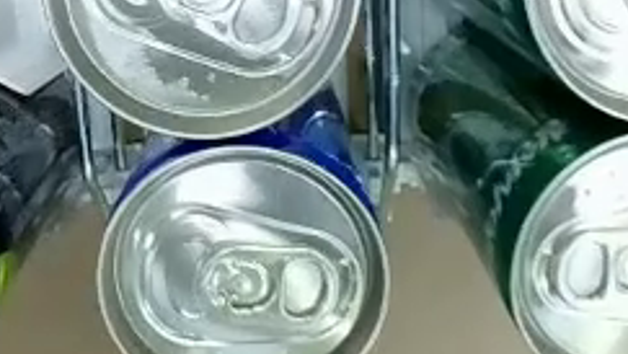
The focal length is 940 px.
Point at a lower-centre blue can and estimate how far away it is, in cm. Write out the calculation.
Pixel: (244, 264)
Edge pixels: (103, 307), (379, 227)
Size in the image = sqrt((379 - 103)**2 + (307 - 227)**2) = 287 px
Actual size ~ 5.0 cm
Distance = focal length * actual size / size in the image = 940 * 5.0 / 287 = 16.4 cm
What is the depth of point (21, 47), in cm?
26.7
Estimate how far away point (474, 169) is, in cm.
20.6
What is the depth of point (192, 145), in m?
0.16
